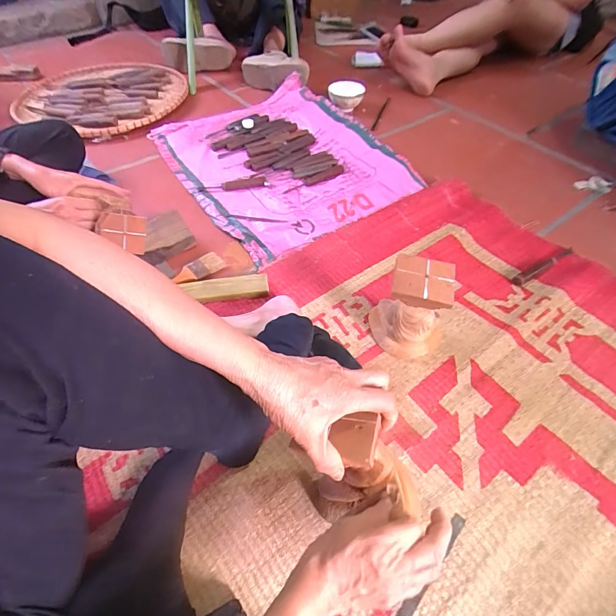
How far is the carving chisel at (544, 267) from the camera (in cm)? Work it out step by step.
Opposite edges: (512, 283), (571, 248)
Real size ≈ 13.4 cm
Size in the image = √((571 − 512)² + (283 − 248)²) = 69 px
Focal length ≈ 370 px
Distance = focal length × real size / size in the image = 370 × 13.4 / 69 = 71.9 cm
